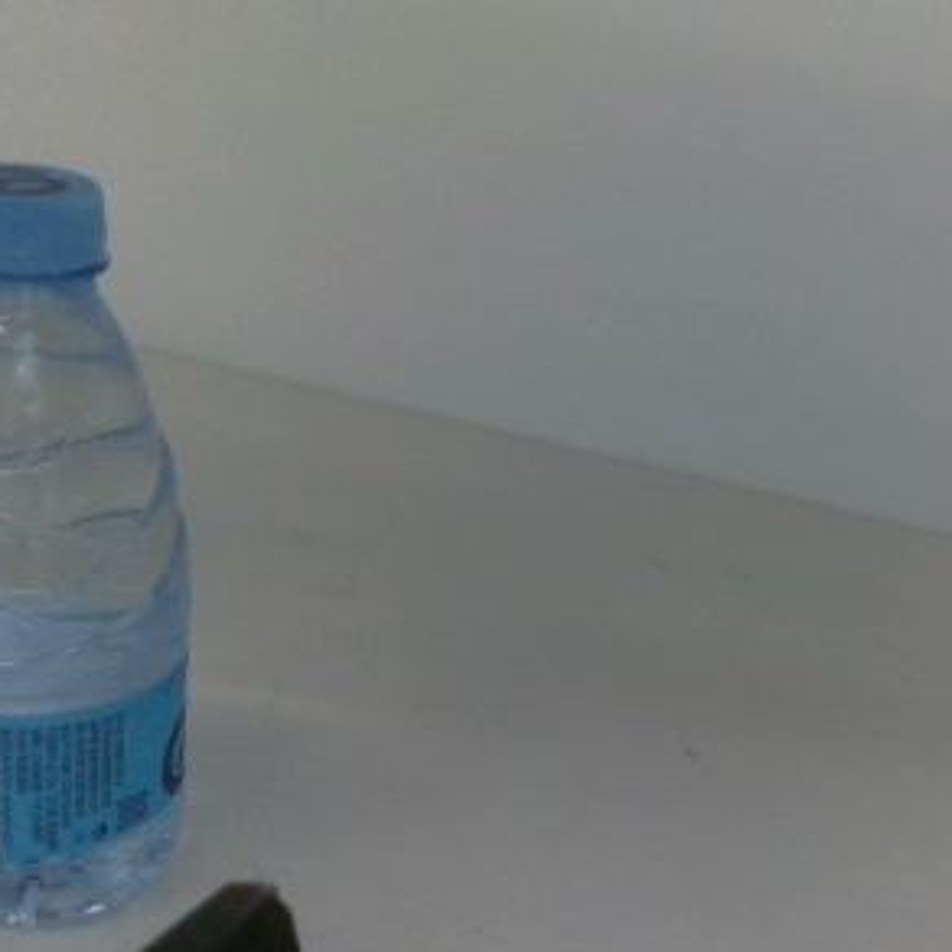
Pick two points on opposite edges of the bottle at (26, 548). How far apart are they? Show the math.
True size ≈ 16.7 cm
Endpoints: (26, 167), (26, 924)
Apparent size = 924 - 167 = 757 px
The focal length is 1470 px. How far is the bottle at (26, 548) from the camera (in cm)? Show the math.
Depth = focal length * true size / apparent size = 1470 * 16.7 / 757 = 32.4 cm
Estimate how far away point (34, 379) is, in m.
0.294
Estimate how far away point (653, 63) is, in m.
0.583
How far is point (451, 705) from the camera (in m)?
0.455
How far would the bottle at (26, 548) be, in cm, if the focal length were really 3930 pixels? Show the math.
Depth = focal length * true size / apparent size = 3930 * 16.7 / 757 = 86.7 cm
